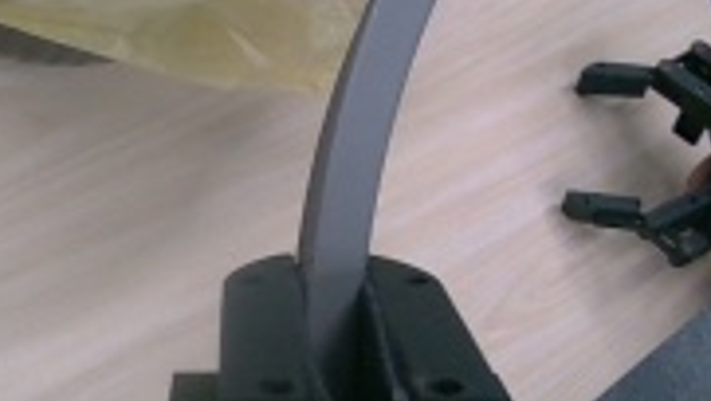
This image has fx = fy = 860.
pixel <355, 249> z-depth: 10.5 cm
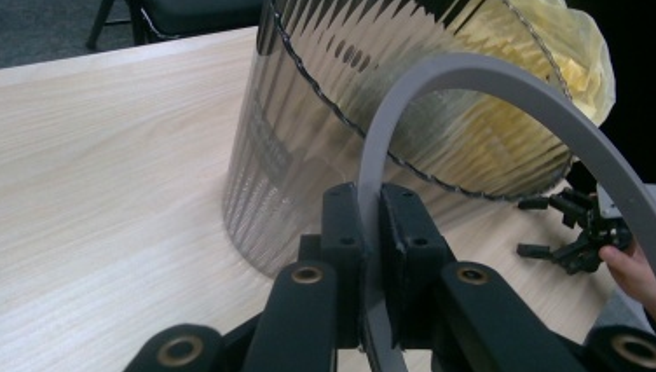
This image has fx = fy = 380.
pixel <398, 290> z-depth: 7.9 cm
